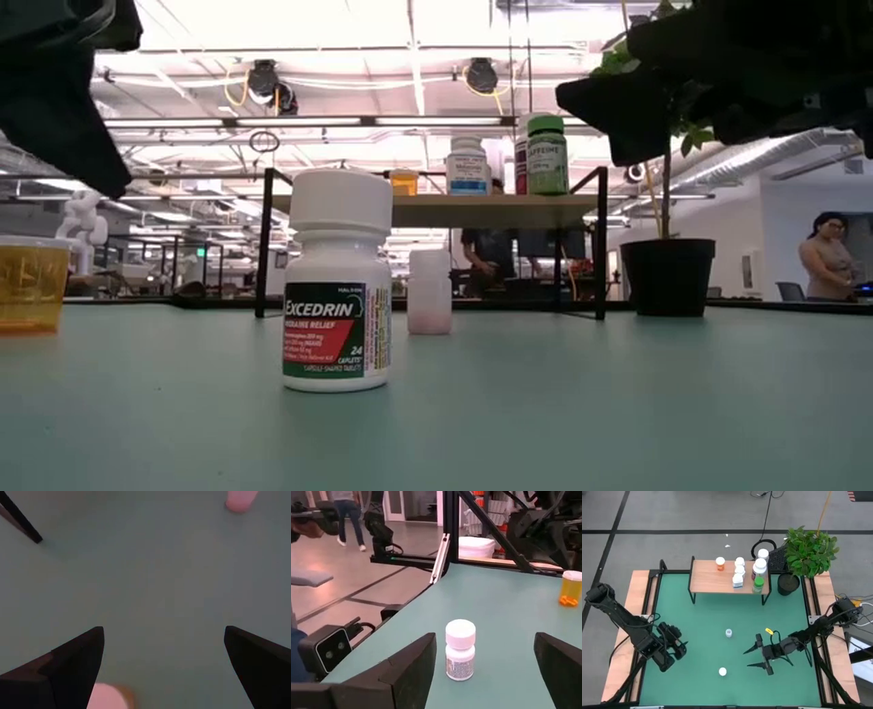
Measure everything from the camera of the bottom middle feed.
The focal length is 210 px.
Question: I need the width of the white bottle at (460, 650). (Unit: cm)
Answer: 3.4 cm.

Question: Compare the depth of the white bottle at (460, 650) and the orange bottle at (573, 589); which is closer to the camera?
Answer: The white bottle.

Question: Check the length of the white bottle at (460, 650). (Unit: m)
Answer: 0.074 m.

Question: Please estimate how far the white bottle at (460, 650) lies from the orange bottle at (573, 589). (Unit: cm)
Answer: 29.7 cm.

